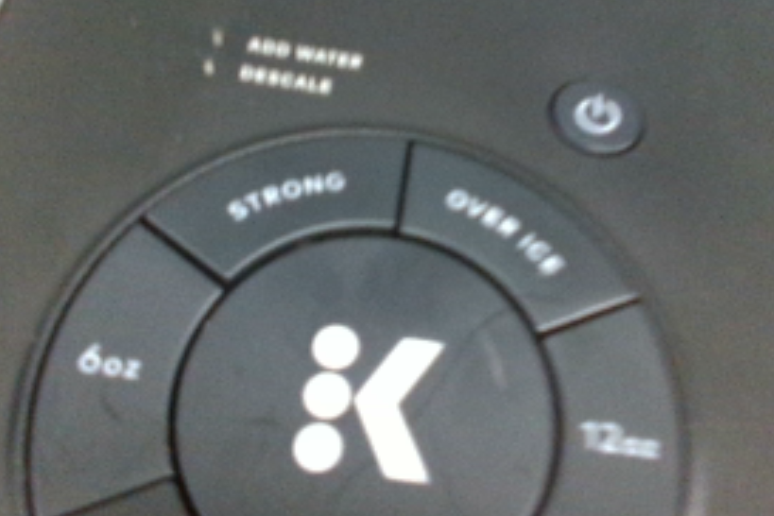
[request] How wide should I open the fingers to get around the power button at pixel [596, 117] (mm)?
[reply] 12 mm.
